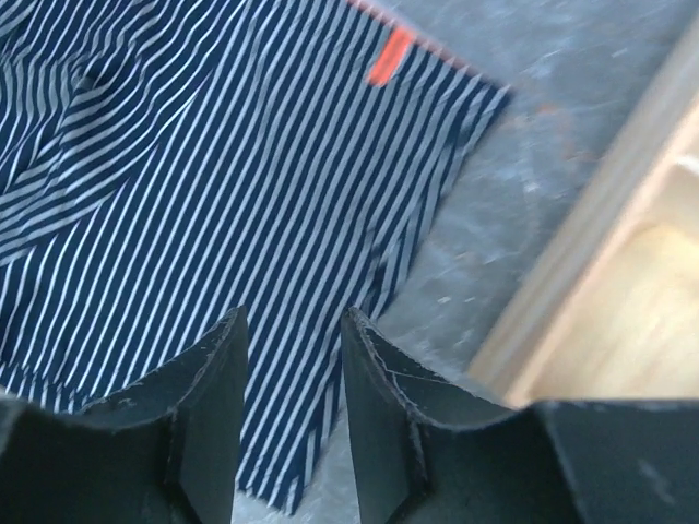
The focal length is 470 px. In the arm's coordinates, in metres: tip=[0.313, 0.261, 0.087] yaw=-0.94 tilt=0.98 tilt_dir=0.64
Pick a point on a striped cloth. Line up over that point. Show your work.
Striped cloth: at (139, 164)
Going straight down, the gripper lands at: (300, 313)
Offset right in the image ≈ -0.080 m
Offset up in the image ≈ 0.074 m
Image right, in the arm's axes = (cos(yaw), sin(yaw)) = (cos(-0.94), sin(-0.94)) = (0.590, -0.808)
Image up, in the arm's axes = (-sin(yaw), cos(yaw)) = (0.808, 0.590)
Move = offset right × image right + offset up × image up = -0.080 × (0.590, -0.808) + 0.074 × (0.808, 0.590) = (0.013, 0.108) m
Goal = tip + move = (0.313, 0.261) + (0.013, 0.108) = (0.326, 0.369) m
Length of the move = √(0.013² + 0.108²) = 0.109 m
Lined up already (within 0.02 m)? 0.109 ≥ 0.02, so no
